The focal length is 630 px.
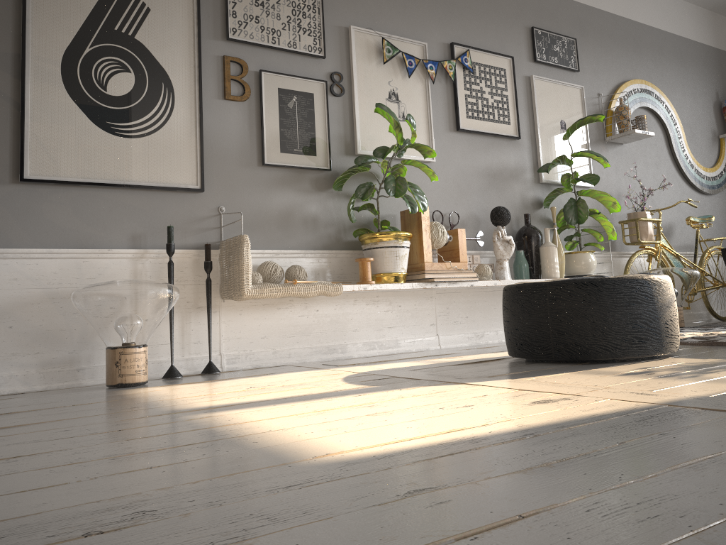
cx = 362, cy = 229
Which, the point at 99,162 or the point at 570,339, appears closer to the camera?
the point at 570,339

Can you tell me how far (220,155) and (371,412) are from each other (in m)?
1.98

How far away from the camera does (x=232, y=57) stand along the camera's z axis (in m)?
3.33

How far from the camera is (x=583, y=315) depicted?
2.48 meters

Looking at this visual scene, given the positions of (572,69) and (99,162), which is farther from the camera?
(572,69)

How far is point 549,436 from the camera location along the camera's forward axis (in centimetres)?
122

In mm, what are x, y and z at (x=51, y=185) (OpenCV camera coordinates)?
(-1381, -195, 2781)

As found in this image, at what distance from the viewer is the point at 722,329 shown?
3867mm

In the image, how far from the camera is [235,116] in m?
3.30

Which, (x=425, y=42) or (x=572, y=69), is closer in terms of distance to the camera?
(x=425, y=42)

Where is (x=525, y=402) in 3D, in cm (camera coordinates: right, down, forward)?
(42, 45, 163)

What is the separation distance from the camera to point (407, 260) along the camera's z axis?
343 cm

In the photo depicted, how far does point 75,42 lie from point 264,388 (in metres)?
1.85

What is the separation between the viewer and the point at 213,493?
3.13 ft

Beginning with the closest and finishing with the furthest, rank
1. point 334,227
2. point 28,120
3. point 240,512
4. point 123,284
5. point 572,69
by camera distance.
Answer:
1. point 240,512
2. point 123,284
3. point 28,120
4. point 334,227
5. point 572,69

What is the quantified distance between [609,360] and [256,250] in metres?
1.75

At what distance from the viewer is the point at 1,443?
147 cm

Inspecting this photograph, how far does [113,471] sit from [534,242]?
11.2 feet

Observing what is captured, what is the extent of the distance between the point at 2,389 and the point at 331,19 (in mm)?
2571

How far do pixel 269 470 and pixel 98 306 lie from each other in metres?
1.64

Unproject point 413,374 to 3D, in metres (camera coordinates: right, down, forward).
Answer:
(0.20, 0.56, 2.44)

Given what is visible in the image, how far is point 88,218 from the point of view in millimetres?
2846

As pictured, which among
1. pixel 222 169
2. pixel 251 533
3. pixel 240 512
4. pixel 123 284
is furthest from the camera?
pixel 222 169
